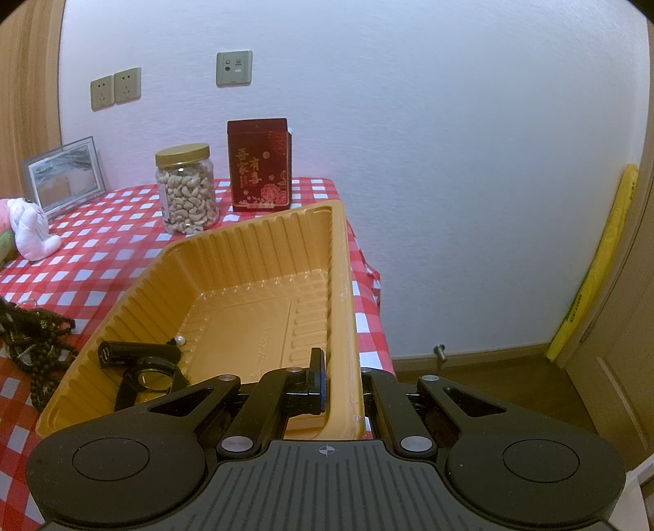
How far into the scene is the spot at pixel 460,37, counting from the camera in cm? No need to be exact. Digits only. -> 52
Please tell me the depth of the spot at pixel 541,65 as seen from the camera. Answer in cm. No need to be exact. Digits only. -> 54
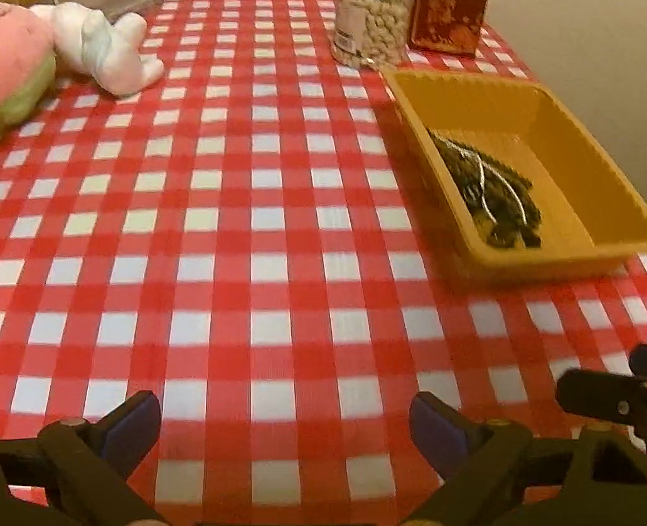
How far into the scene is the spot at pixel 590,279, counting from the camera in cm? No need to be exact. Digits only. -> 37
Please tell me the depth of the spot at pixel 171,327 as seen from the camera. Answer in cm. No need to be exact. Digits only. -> 31
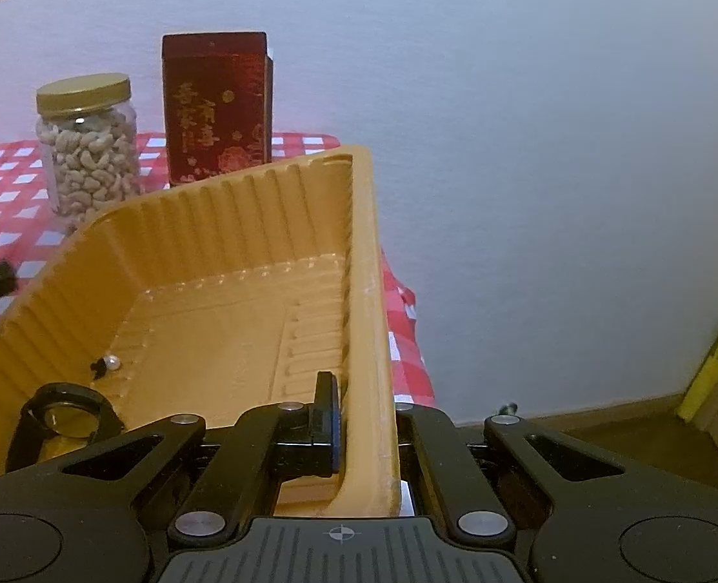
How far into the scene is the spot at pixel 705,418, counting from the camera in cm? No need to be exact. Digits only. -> 121
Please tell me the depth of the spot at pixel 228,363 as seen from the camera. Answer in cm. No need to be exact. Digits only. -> 23
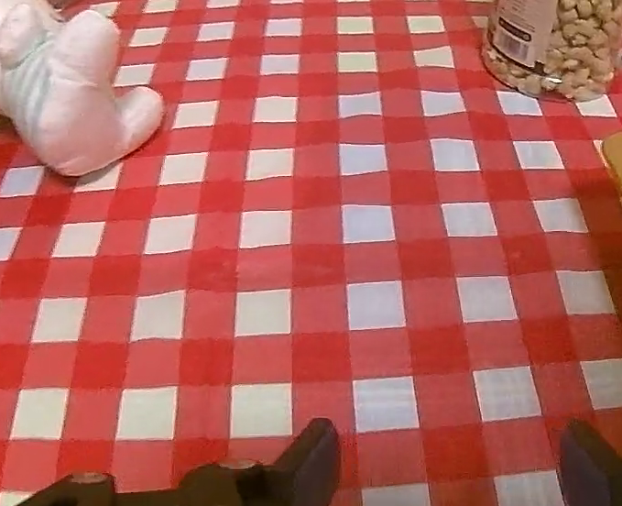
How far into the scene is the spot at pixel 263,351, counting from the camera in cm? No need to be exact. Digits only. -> 32
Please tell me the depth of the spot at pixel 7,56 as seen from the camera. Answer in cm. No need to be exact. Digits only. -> 35
